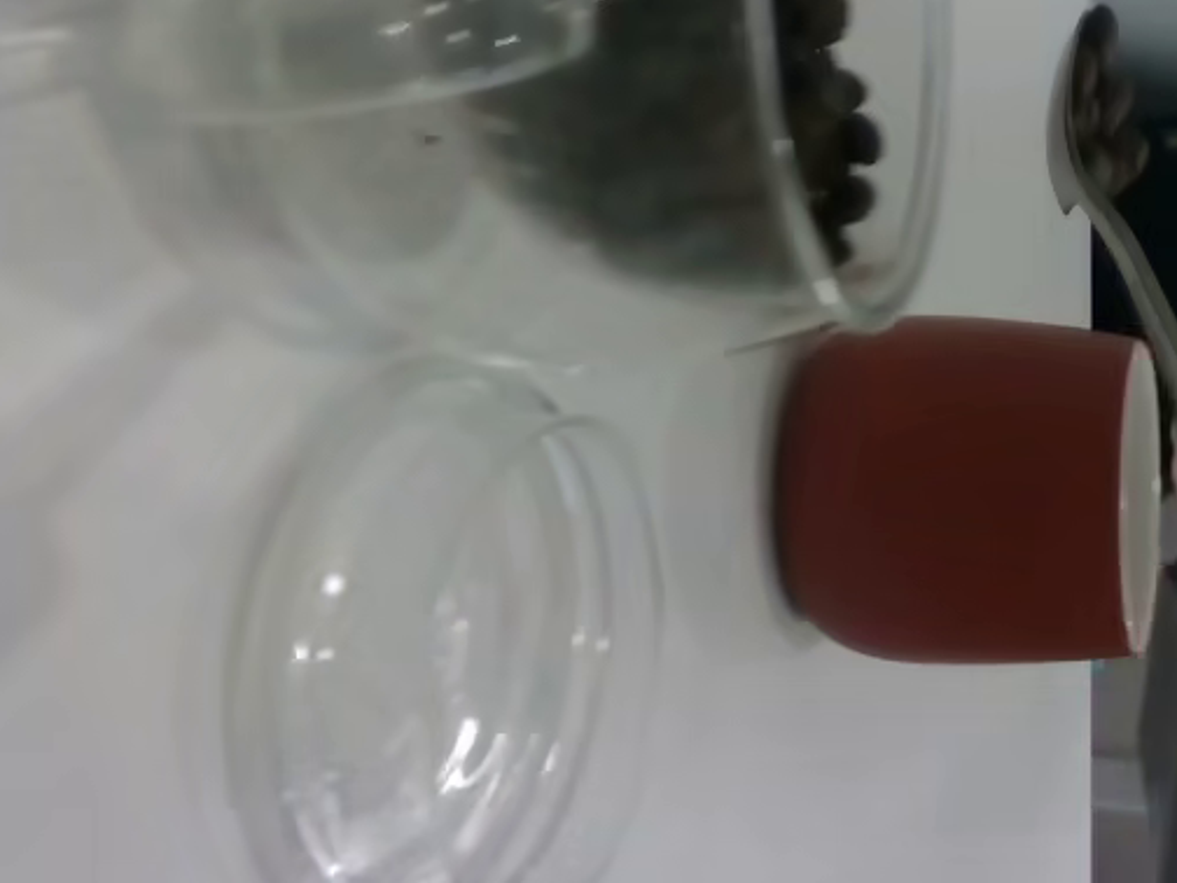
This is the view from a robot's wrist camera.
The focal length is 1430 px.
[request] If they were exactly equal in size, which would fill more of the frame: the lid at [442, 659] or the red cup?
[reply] the lid
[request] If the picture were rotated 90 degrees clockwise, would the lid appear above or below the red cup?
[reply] above
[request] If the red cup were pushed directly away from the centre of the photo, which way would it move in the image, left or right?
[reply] right
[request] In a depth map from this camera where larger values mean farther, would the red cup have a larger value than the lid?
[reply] yes
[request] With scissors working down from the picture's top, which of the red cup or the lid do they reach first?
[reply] the red cup
